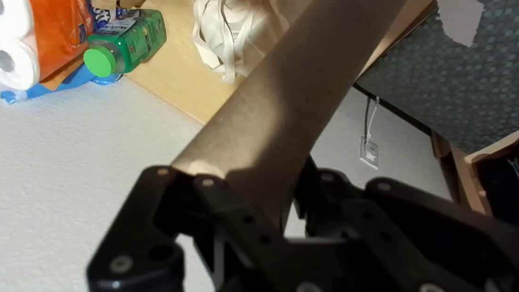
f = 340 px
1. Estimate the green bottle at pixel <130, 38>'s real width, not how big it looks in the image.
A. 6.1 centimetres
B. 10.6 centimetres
B
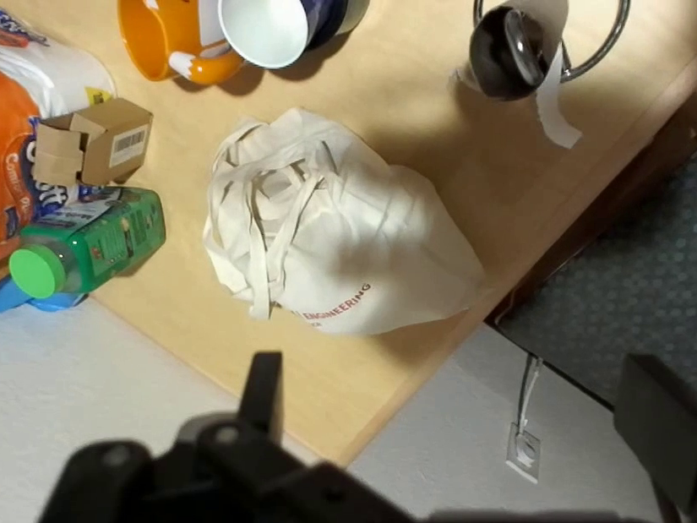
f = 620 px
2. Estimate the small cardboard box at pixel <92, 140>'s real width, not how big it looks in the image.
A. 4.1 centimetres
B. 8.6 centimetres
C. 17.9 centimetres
B
